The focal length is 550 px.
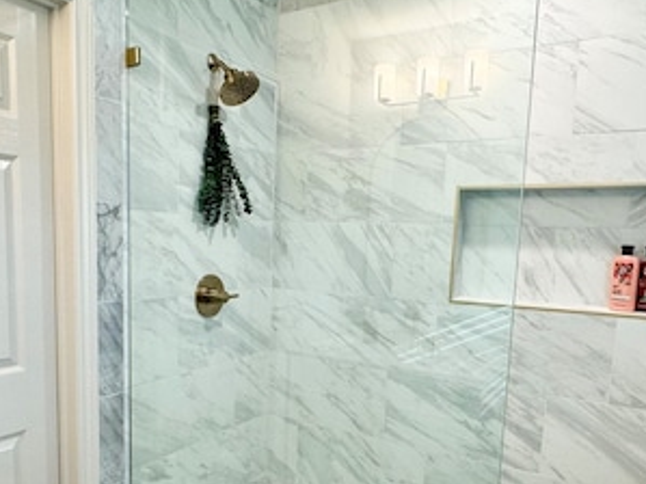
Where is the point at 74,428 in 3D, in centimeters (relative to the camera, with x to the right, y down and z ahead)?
(-73, 55, 152)

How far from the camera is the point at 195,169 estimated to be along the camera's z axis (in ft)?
6.30

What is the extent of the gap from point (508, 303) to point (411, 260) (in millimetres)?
359

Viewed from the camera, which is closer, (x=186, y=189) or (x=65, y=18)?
(x=65, y=18)

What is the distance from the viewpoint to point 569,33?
1.82m

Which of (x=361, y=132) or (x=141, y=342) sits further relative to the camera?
(x=361, y=132)

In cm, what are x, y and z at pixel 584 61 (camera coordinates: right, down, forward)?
(78, -52, 180)

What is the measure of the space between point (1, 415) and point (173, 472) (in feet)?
2.21

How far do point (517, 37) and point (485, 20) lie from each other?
0.41 feet

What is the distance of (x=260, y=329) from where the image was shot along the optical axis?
2.20 metres

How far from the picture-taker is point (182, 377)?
6.22 ft

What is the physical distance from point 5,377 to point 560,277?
170 cm

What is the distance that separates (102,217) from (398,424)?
123 cm

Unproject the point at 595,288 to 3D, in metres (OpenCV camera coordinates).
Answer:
(0.86, 0.16, 1.79)

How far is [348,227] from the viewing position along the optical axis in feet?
6.87

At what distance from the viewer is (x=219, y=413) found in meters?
2.05

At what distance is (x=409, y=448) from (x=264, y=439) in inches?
25.0

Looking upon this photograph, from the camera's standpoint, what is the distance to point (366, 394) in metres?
2.04

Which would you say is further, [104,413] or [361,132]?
[361,132]

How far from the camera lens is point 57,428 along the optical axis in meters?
1.53

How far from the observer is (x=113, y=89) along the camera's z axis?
163 centimetres
